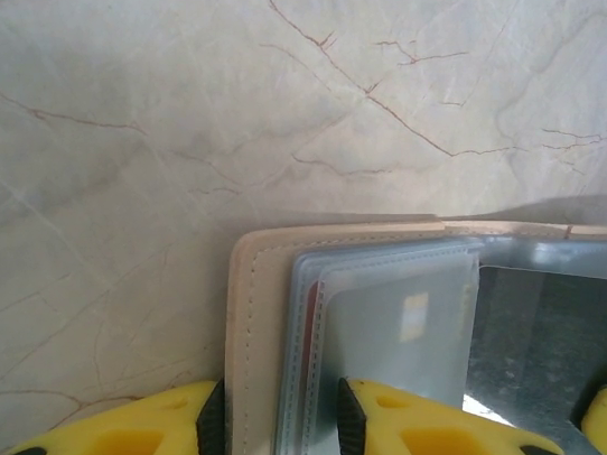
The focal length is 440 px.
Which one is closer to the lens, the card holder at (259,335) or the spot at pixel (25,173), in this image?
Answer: The spot at pixel (25,173).
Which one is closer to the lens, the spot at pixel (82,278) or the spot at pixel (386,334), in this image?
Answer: The spot at pixel (82,278).
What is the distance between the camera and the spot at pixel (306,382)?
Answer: 91 mm.
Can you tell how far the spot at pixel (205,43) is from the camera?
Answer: 74 mm.
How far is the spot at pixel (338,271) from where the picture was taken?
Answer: 89 mm.
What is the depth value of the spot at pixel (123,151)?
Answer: 71 mm.
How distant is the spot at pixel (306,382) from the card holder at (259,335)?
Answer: 15 mm.
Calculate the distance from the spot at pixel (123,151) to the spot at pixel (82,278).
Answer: 22 mm.
